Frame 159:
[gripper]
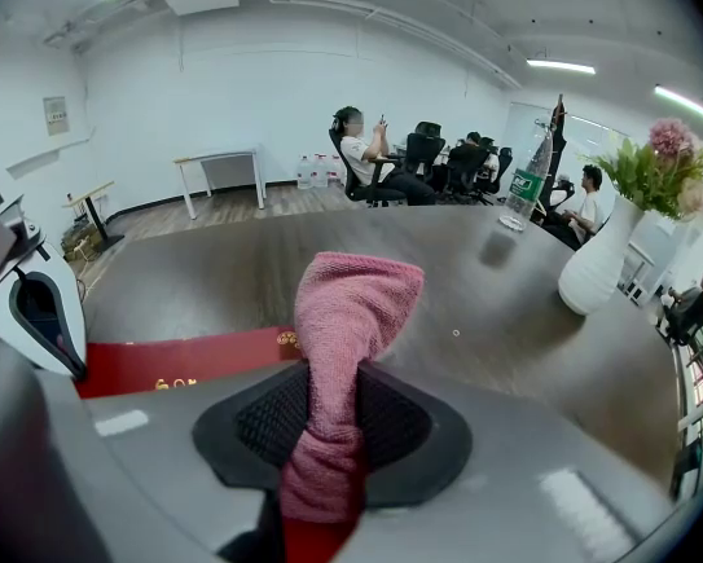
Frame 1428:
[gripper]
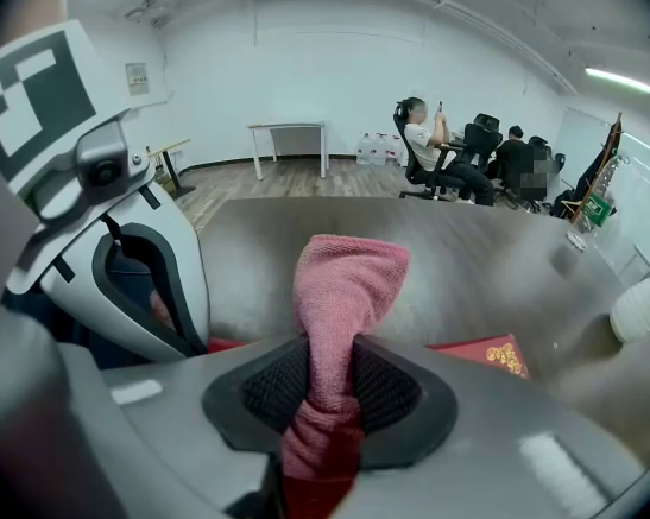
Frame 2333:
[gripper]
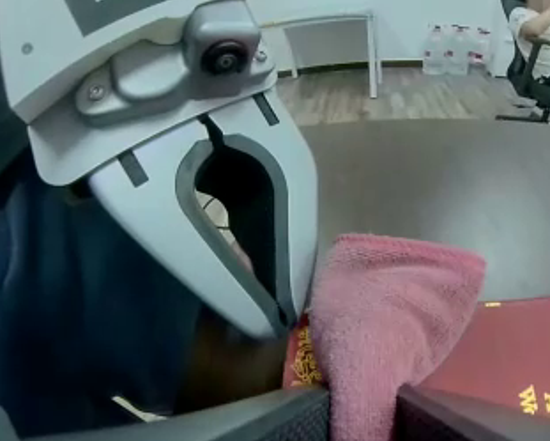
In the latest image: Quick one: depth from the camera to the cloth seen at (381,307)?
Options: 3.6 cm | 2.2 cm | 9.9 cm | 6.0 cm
9.9 cm
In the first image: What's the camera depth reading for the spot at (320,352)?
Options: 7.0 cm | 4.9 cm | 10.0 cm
10.0 cm
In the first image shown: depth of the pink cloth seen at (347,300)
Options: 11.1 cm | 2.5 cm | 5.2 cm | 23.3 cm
11.1 cm
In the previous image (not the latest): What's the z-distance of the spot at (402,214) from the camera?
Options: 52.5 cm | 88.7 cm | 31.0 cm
31.0 cm
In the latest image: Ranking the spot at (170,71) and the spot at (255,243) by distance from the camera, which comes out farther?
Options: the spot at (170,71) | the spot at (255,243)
the spot at (255,243)
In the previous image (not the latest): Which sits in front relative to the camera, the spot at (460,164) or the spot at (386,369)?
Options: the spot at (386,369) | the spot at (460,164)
the spot at (386,369)
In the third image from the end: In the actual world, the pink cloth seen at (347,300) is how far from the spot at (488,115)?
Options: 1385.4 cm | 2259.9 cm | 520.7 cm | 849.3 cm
520.7 cm
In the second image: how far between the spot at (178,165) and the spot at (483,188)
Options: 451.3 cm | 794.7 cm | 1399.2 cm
451.3 cm
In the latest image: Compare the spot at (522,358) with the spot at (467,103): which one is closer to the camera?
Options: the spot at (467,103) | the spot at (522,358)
the spot at (522,358)
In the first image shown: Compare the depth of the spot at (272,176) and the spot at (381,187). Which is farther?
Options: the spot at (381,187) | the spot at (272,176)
the spot at (272,176)
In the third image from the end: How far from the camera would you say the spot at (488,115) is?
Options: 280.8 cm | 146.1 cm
280.8 cm
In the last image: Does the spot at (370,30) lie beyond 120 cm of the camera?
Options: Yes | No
Yes
